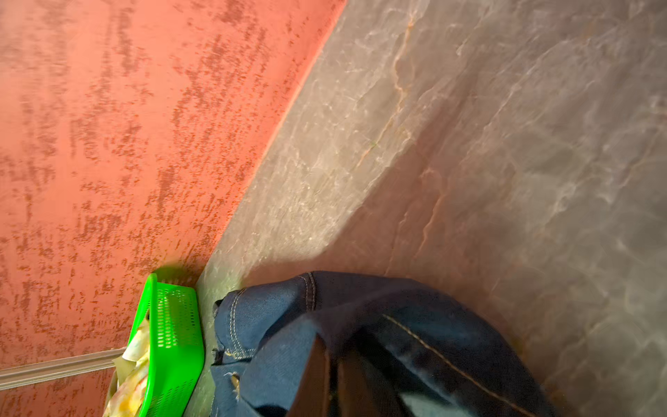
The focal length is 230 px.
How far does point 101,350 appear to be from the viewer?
2.251 ft

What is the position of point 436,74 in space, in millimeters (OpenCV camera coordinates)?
(90, -101, 198)

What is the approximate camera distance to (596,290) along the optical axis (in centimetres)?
11.6

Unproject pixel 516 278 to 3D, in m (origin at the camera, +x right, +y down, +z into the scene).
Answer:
(0.111, 0.042, 0.139)

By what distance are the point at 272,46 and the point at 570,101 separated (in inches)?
13.09

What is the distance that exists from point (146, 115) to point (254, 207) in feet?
0.636

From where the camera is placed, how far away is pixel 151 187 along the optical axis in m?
0.402

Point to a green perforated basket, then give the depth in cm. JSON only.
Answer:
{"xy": [172, 324], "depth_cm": 46.7}

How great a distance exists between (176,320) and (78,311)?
0.898 ft

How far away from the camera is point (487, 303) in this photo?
14.8cm

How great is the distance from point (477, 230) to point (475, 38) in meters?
0.137

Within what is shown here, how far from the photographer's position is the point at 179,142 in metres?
0.371

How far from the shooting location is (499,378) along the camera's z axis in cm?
12.5

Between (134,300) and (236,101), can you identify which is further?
(134,300)

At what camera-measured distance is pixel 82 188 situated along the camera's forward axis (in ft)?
1.179

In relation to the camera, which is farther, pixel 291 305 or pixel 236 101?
pixel 236 101

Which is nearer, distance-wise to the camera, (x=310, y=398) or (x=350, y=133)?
(x=310, y=398)

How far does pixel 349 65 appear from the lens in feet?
0.929
